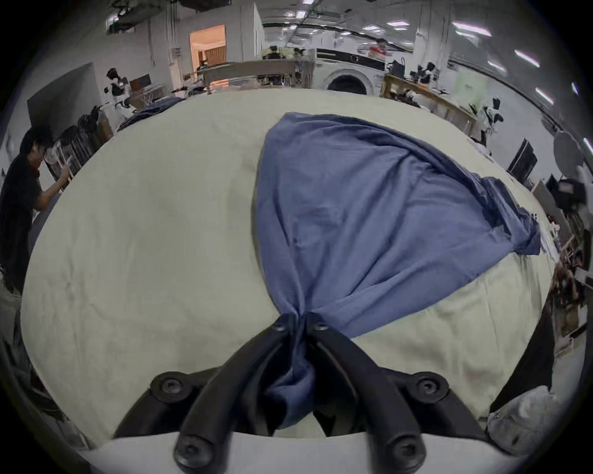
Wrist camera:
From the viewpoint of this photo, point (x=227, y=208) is 17.5 centimetres away.
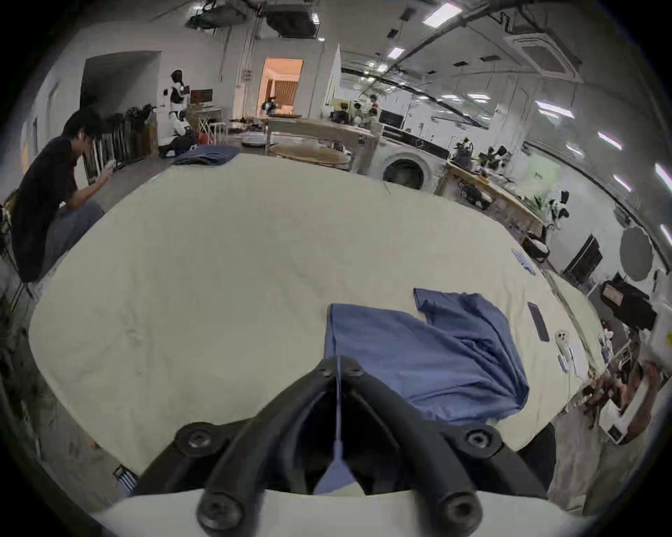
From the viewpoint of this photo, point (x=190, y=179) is 53.8 centimetres away.
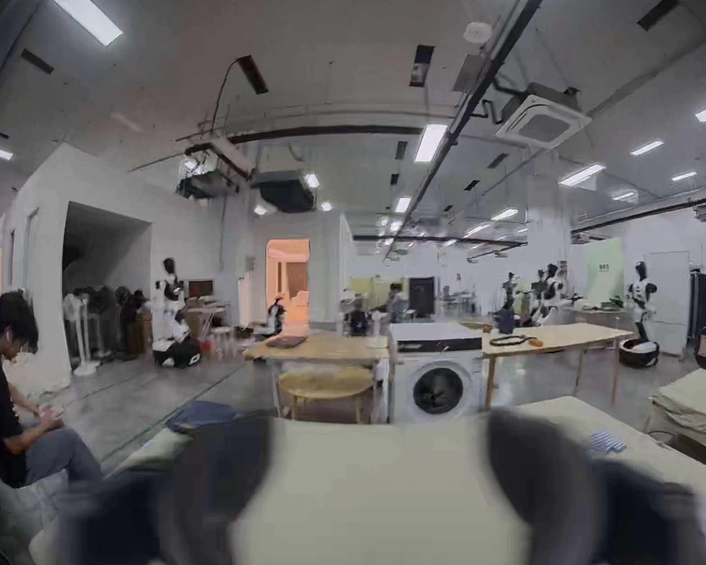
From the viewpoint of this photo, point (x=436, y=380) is 155.7 centimetres away.
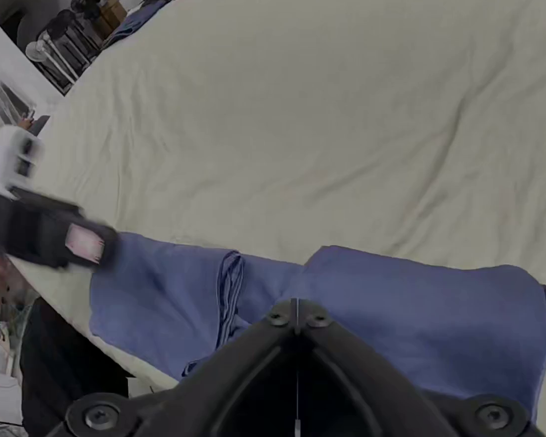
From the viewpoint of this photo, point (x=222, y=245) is 29.3 centimetres away.
